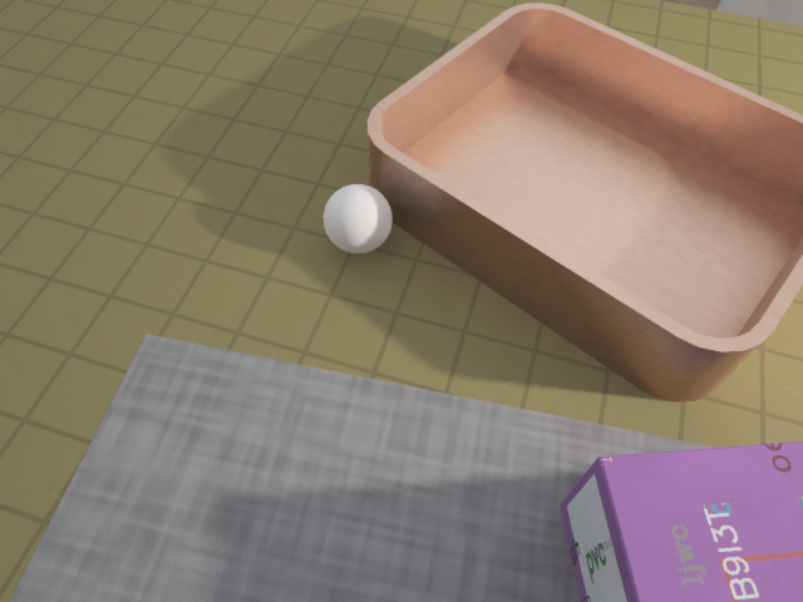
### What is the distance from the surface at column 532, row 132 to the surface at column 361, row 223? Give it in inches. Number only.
6.1

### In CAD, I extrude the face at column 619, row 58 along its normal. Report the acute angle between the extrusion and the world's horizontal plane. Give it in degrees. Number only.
0

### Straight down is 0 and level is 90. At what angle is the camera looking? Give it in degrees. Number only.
34

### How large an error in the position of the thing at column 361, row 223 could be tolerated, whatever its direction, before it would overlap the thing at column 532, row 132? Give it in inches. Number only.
0.2

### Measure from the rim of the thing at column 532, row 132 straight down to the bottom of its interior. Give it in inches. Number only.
1.8

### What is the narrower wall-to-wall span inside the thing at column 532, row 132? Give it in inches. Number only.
6.9

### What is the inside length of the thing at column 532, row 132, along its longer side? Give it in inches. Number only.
8.9

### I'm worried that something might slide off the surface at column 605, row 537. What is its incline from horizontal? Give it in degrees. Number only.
90

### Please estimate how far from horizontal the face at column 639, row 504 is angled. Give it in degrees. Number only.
0

